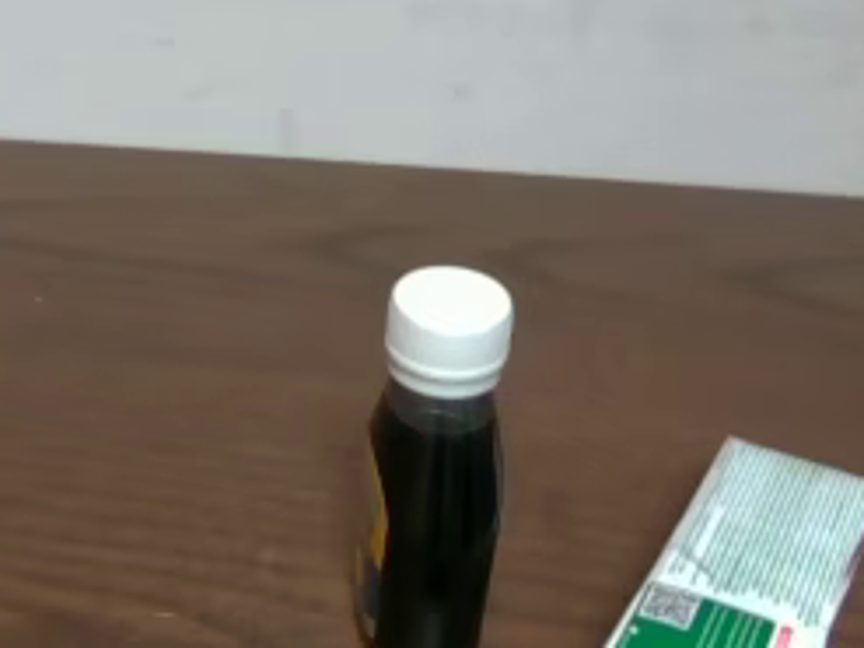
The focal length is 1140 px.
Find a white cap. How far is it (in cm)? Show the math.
Position in the image: (445, 306)
Edge pixels: (440, 397), (456, 269)
Span in pixels = sqrt((456 - 440)^2 + (397 - 269)^2) = 129 px
Actual span ≈ 3.2 cm
Distance from the camera = focal length * actual span / span in pixels = 1140 * 3.2 / 129 = 28.3 cm
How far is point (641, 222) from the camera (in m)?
0.57
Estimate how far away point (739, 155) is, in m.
0.59
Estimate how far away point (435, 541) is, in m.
0.29
